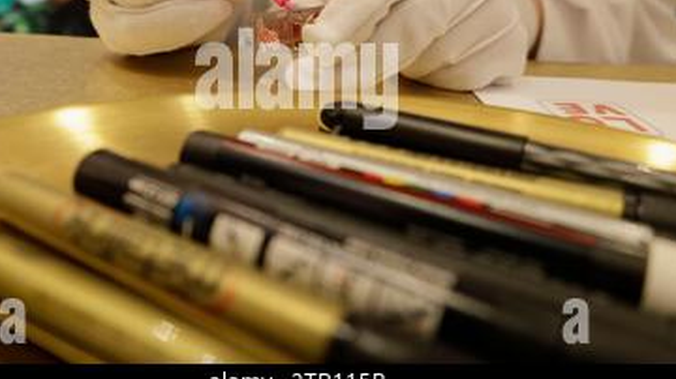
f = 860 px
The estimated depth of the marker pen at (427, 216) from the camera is 7.9 in.
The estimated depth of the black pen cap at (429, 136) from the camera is 10.1 in.
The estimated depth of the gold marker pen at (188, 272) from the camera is 7.2 in.
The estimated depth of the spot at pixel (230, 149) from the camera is 9.1 in.
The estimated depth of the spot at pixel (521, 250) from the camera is 7.6 in.
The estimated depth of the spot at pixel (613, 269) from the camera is 7.3 in.
